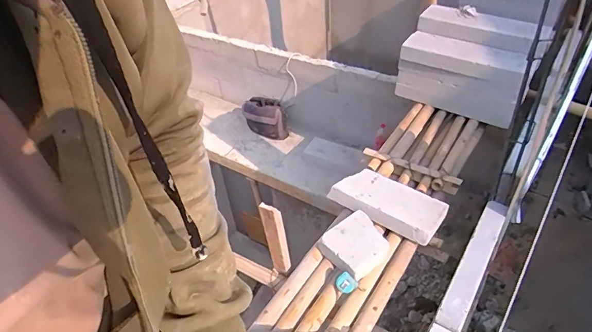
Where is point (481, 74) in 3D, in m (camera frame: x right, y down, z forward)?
(0.892, -0.443, 1.933)

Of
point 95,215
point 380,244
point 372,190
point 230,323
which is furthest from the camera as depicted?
point 372,190

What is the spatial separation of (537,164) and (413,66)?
2.584 ft

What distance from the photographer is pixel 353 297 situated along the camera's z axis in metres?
1.407

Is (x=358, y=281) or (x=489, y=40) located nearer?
(x=358, y=281)

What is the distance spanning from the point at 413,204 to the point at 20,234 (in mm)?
1554

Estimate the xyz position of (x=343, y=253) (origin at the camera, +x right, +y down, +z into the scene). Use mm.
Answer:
(168, 312, 1433)

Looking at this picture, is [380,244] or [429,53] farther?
[429,53]

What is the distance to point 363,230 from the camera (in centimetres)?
151.0

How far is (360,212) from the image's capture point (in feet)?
5.165

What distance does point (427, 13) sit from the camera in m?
2.157

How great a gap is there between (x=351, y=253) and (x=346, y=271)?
6.8cm

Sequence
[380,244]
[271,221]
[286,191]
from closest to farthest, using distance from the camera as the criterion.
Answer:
[271,221] → [380,244] → [286,191]

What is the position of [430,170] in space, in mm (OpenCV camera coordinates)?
(588, 21, 1750)

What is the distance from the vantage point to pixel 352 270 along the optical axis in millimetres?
1406

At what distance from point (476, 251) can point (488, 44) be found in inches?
46.32

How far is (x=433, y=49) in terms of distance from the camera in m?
2.050

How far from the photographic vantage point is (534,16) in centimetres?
223.7

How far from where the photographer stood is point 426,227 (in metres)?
1.503

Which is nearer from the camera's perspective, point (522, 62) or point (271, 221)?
point (271, 221)

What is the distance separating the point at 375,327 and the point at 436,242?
0.414m

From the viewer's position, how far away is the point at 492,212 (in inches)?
59.03

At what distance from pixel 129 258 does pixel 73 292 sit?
134 mm
